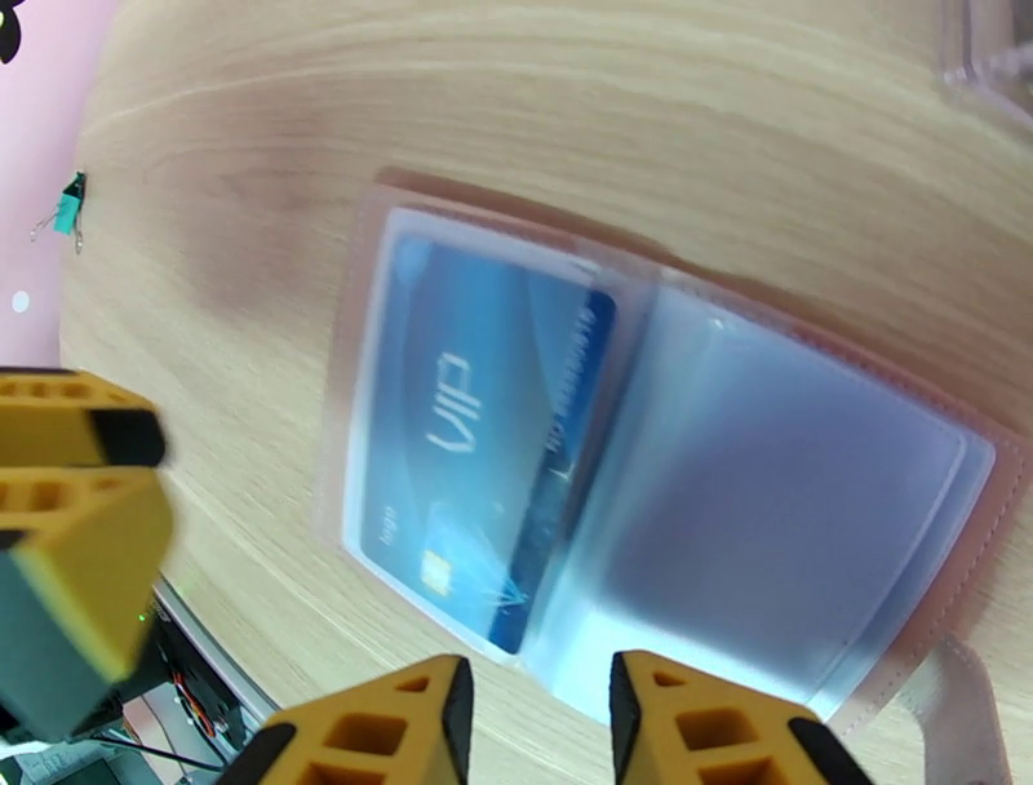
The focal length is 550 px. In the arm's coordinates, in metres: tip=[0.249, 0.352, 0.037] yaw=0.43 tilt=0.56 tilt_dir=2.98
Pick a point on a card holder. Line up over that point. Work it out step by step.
Card holder: pixel (776, 513)
Where the gripper would land: (602, 605)
Offset right in the image ~ 0.035 m
Offset up in the image ~ 0.027 m
Image right, in the arm's axes = (cos(yaw), sin(yaw)) = (cos(0.43), sin(0.43)) = (0.909, 0.417)
Image up, in the arm's axes = (-sin(yaw), cos(yaw)) = (-0.417, 0.909)
Move = offset right * image right + offset up * image up = 0.035 * (0.909, 0.417) + 0.027 * (-0.417, 0.909) = (0.021, 0.039) m
New position = tip + move = (0.249, 0.352) + (0.021, 0.039) = (0.270, 0.391) m
Distance to move = sqrt(0.021**2 + 0.039**2) = 0.044 m
Lined up before moving (within 0.02 m)? 0.044 >= 0.02, so no
